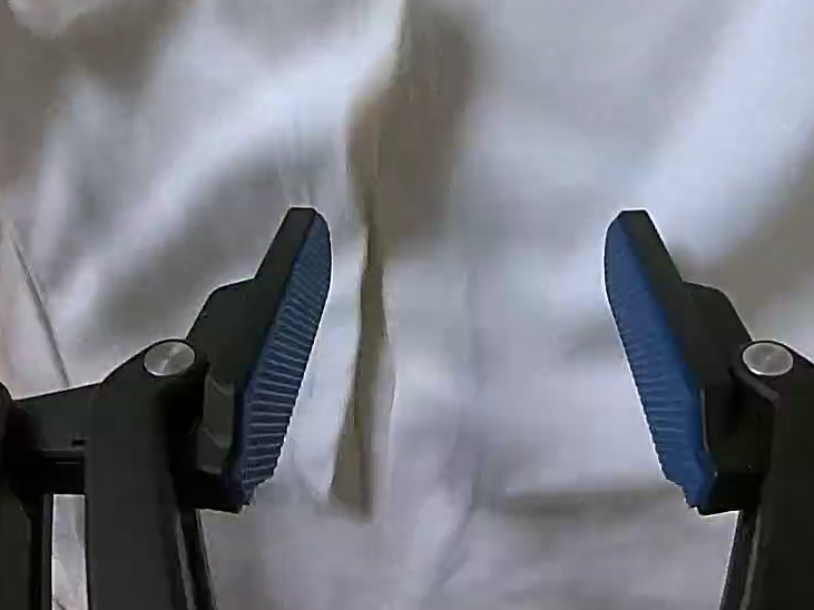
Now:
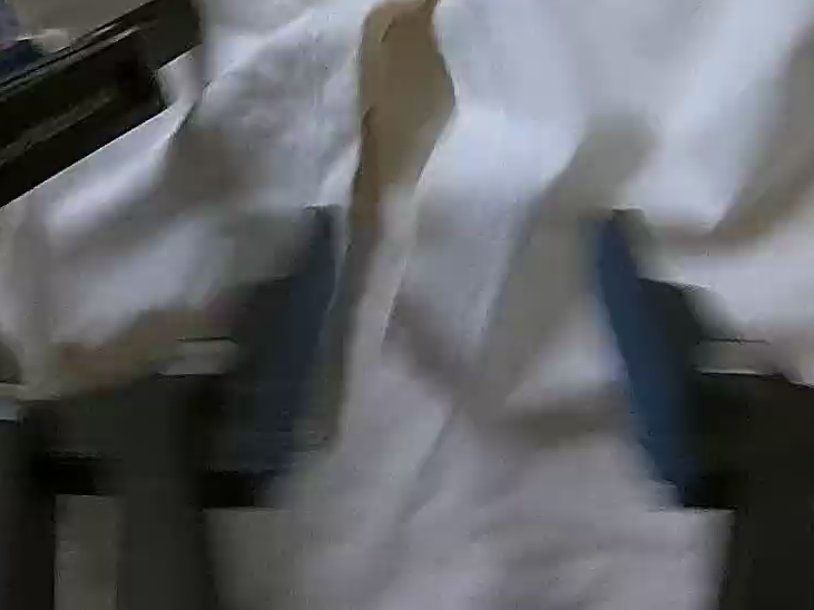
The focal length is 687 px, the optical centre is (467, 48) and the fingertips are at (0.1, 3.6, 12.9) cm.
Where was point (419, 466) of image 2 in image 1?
[453, 539]
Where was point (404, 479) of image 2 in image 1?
[440, 550]
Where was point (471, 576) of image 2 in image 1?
out of view
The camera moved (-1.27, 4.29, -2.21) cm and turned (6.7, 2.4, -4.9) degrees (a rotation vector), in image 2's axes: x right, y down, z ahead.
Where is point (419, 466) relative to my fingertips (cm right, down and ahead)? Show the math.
Same point in image 1: (453, 539)
Lens distortion: too large to triangulate
Depth by eye ≈ 17.0 cm
Right of the camera ≈ -1.4 cm
Down from the camera ≈ 12.0 cm
Offset = (right, down, depth) - fingertips = (-1.4, 12.0, 17.0) - (0.1, 3.6, 12.9) = (-1.5, 8.4, 4.1) cm
Is that point where the fingertips would close? no
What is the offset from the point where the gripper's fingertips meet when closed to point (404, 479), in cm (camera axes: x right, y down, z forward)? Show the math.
Same point in image 1: (440, 550)
Lens distortion: too large to triangulate
Depth by eye ≈ 17.1 cm
Right of the camera ≈ -1.8 cm
Down from the camera ≈ 12.6 cm
Offset = (right, down, depth) - fingertips = (-1.8, 12.6, 17.1) - (0.1, 3.6, 12.9) = (-1.9, 9.0, 4.2) cm
Is that point where the fingertips would close? no
